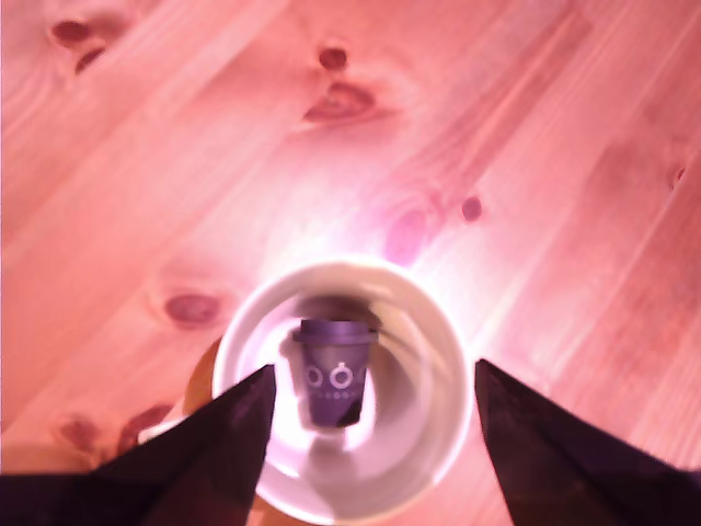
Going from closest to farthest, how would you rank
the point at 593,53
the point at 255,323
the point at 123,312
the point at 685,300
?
the point at 255,323, the point at 123,312, the point at 685,300, the point at 593,53

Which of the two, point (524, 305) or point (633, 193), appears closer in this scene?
point (524, 305)

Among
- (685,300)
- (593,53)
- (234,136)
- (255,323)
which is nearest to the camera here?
(255,323)

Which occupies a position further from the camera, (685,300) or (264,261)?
(685,300)

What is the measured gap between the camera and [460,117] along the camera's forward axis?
275mm

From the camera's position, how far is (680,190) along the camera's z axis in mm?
289

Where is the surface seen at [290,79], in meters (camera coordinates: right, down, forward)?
(-0.033, -0.099, 0.262)

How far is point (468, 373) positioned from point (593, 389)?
12.9cm

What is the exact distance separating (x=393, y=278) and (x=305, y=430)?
0.10 meters

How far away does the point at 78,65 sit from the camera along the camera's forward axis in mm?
245

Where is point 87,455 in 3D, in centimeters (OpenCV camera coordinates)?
(-11.2, 7.9, 20.9)

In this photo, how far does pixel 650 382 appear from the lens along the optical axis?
0.26 meters

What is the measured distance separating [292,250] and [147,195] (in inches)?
2.89

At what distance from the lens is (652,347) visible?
10.42 inches

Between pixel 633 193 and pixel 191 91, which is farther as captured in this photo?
pixel 633 193

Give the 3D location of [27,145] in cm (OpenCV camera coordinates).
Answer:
(-15.2, -5.7, 23.2)

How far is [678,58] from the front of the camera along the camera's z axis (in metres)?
0.31

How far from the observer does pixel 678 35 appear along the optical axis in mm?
314

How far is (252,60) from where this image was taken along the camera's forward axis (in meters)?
0.26

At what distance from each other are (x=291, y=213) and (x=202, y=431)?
0.17 meters

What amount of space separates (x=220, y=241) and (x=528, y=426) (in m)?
0.18

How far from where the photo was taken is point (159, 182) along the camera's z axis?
23.9cm

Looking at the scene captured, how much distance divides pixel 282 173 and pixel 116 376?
0.397 feet
